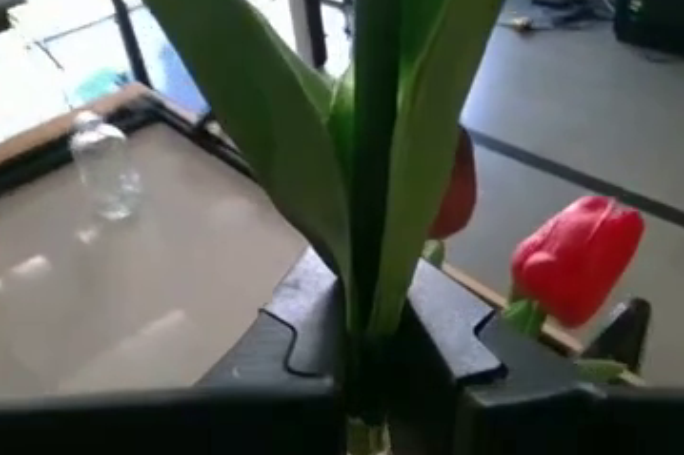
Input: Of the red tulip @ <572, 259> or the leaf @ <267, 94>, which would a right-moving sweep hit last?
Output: the red tulip
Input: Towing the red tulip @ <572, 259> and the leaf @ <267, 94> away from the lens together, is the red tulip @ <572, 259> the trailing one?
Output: no
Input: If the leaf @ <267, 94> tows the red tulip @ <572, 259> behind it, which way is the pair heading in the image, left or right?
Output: left
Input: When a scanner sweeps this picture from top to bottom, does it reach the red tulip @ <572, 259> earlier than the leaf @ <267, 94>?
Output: no
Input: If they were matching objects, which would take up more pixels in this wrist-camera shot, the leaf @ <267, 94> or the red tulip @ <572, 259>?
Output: the leaf
